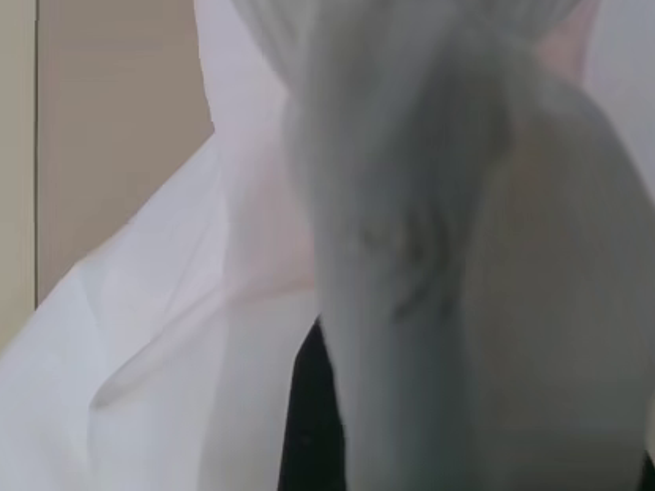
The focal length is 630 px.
The photo places the spot at 423,98 at a depth of 6.2 cm.
The range from the camera to the spot at 163,296 is 20.8 cm.
Of the spot at 283,52 and the spot at 38,466, the lower depth value goes to the spot at 283,52.
The spot at 78,52 sits 23.9 cm from the camera.
The straight-line distance between the spot at 78,52 and the spot at 423,98 is 21.4 cm.
The spot at 587,333 appears at a camera distance of 9.6 cm.
In camera coordinates, the spot at 54,65 has a depth of 24.4 cm.
